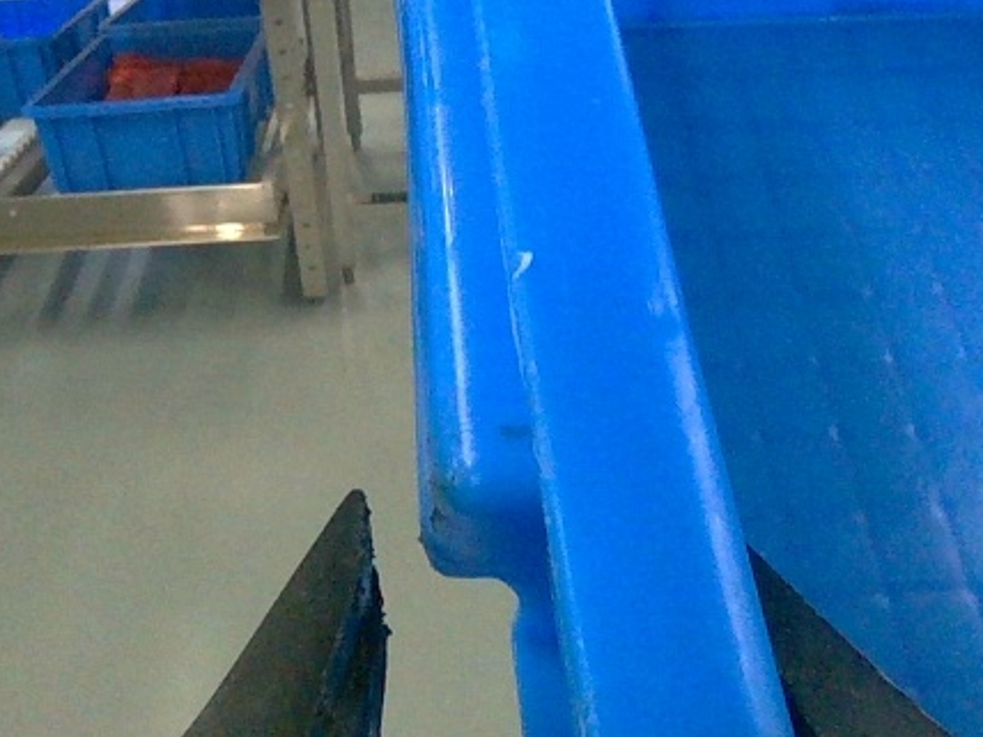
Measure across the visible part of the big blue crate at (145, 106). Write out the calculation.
True span ≈ 37.2 cm
Edge pixels: (28, 114), (267, 99)
Span in pixels = √((267 − 28)² + (114 − 99)²) = 239 px
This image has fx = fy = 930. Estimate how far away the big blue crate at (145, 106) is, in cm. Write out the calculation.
Distance = focal length × true span / span in pixels = 930 × 37.2 / 239 = 144.8 cm
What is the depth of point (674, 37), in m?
0.30
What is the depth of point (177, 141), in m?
1.44
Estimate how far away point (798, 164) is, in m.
0.29
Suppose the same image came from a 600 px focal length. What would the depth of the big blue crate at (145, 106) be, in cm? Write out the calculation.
Distance = focal length × true span / span in pixels = 600 × 37.2 / 239 = 93.4 cm
